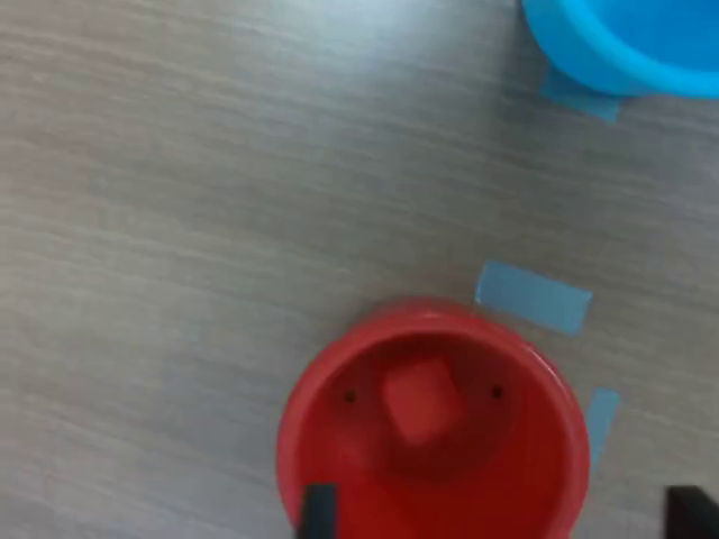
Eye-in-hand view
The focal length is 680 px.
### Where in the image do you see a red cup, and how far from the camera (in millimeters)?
337,449, 270 millimetres

